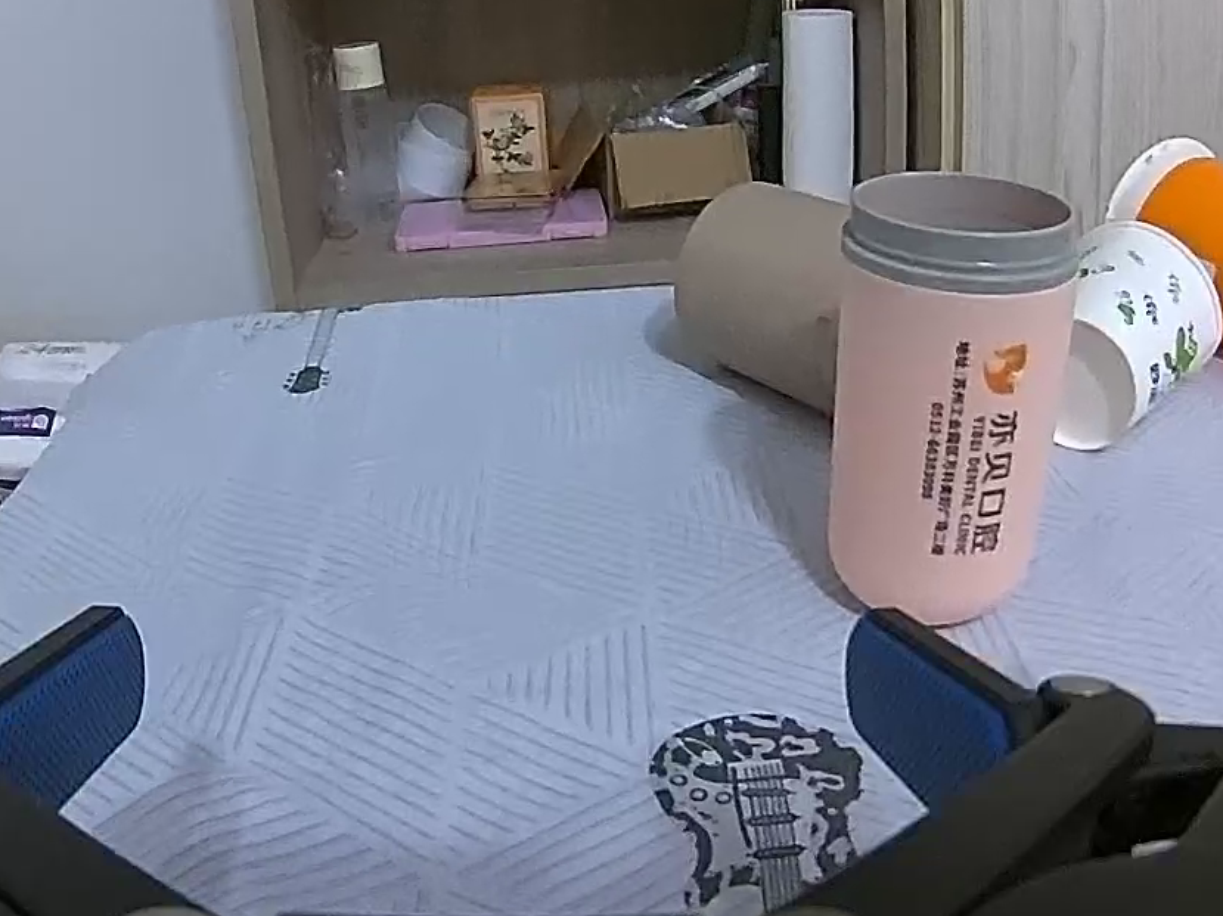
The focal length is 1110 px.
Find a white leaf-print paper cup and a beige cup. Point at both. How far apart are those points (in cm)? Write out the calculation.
White leaf-print paper cup: at (1135, 351), depth ≈ 32.8 cm
Beige cup: at (766, 307), depth ≈ 38.3 cm
Offset across the image ≈ 12.2 cm
Depth offset = 38.3 − 32.8 = 5.5 cm
Straight-line distance = √(offset across the image² + depth offset²) = √(12.2² + 5.5²) = 13.4 cm
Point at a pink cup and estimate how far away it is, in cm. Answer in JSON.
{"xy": [943, 410], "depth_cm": 24.4}
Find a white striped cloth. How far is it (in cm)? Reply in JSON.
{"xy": [412, 514], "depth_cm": 35.9}
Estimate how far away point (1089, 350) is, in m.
0.340
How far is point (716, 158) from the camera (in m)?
0.896
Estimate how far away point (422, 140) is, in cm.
97.2
